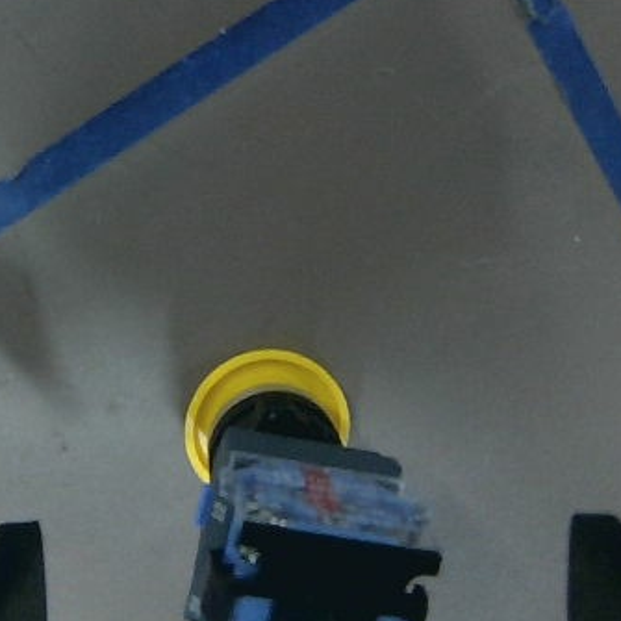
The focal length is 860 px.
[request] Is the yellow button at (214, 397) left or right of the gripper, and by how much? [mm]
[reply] 17 millimetres to the left.
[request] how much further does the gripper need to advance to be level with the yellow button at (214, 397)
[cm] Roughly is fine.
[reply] 4 centimetres.
